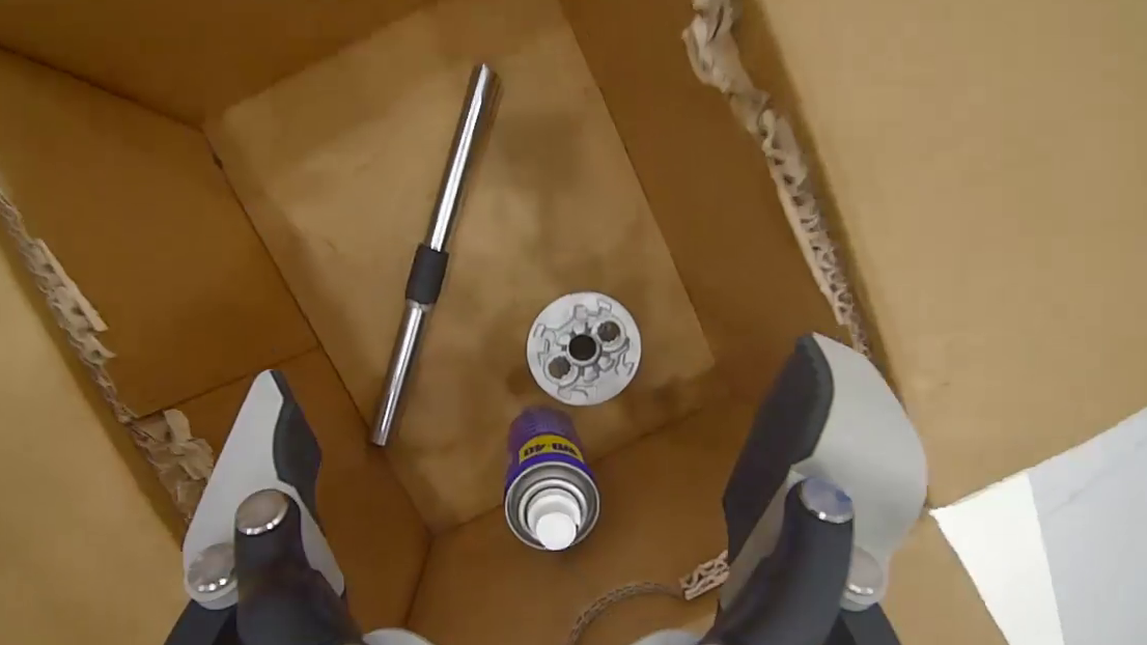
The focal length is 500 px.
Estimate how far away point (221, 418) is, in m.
0.200
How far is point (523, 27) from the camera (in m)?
0.287
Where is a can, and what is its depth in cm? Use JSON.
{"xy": [551, 486], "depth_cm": 22.3}
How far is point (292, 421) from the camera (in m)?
0.108
